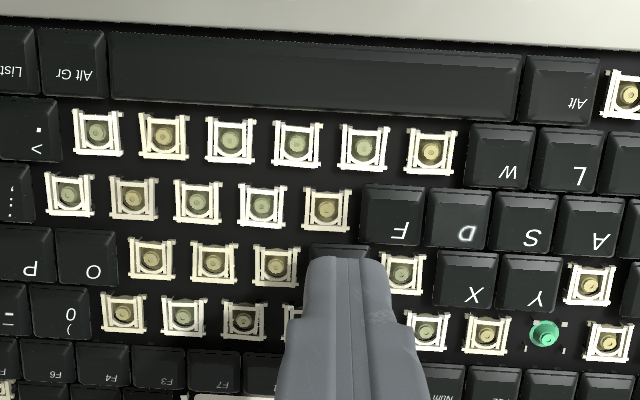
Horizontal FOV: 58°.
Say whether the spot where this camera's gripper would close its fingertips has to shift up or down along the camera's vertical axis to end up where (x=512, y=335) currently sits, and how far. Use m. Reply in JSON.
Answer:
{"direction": "down", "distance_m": 0.019}

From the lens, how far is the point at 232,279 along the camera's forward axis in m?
0.176

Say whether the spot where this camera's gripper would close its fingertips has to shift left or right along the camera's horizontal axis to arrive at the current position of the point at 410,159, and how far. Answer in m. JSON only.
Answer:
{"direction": "right", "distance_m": 0.018}

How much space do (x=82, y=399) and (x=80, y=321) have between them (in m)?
0.028

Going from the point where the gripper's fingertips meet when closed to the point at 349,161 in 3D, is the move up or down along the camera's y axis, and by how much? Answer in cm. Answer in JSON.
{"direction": "up", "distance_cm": 3.5}

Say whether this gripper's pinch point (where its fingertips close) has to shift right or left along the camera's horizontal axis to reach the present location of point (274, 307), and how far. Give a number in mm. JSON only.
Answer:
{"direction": "left", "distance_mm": 22}

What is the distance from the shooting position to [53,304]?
0.579 ft

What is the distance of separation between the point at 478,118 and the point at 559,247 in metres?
0.046

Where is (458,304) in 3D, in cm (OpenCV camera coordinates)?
(4.1, 3.1, 17.3)

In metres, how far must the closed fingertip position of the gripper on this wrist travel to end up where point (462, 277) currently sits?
0.035

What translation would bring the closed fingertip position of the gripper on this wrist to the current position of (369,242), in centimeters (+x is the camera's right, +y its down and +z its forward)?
(0.7, -1.2, 0.2)

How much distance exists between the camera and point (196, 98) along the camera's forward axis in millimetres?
157

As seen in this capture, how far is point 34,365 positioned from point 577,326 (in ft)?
0.565

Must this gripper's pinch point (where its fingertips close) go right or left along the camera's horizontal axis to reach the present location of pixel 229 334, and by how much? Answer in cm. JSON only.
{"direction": "left", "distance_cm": 3.6}

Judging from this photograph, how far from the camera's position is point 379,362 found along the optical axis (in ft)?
0.366

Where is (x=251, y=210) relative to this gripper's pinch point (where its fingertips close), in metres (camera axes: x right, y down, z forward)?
(-0.028, -0.021, 0.007)

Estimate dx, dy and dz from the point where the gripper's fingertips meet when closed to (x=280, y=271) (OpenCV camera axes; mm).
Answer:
(-19, -3, 8)

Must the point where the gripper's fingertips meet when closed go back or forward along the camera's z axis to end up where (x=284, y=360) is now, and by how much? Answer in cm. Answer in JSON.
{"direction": "back", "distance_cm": 5.5}

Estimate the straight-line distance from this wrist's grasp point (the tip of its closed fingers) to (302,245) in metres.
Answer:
0.019

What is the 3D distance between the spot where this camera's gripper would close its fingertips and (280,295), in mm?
26
